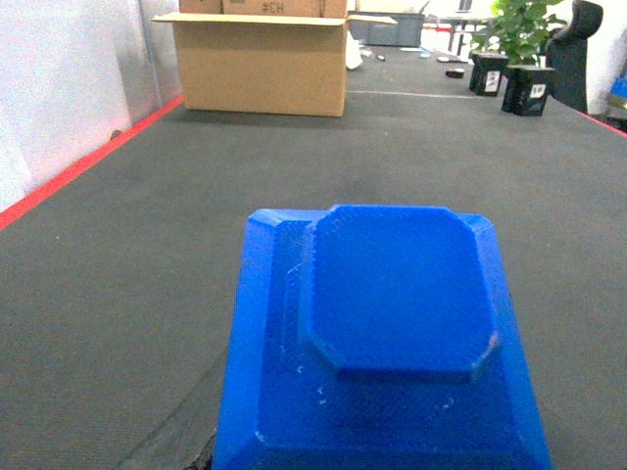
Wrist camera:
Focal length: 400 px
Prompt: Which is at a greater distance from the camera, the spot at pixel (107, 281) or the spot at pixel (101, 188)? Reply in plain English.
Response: Comparing the spot at pixel (107, 281) with the spot at pixel (101, 188), the object at greater depth is the spot at pixel (101, 188).

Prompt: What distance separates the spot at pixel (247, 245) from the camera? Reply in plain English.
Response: The camera's distance to the spot at pixel (247, 245) comes out to 7.0 cm.

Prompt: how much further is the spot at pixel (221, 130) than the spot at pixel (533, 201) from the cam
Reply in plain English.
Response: The extra depth of the spot at pixel (221, 130) over the spot at pixel (533, 201) is 29.3 cm.

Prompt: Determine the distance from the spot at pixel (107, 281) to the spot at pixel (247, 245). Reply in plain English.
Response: The 3D distance between the spot at pixel (107, 281) and the spot at pixel (247, 245) comes to 48.4 cm.

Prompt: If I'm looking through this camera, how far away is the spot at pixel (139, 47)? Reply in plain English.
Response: The spot at pixel (139, 47) has a depth from the camera of 105.9 cm.

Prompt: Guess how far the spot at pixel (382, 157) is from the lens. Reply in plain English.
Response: Looking through the camera, the spot at pixel (382, 157) is about 87.9 cm away.

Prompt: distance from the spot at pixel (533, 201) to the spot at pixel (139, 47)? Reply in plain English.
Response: Measured in 3D, the distance from the spot at pixel (533, 201) to the spot at pixel (139, 47) is 104.3 cm.

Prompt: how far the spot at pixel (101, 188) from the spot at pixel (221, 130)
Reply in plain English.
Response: The spot at pixel (101, 188) and the spot at pixel (221, 130) sit about 38.3 cm from each other.

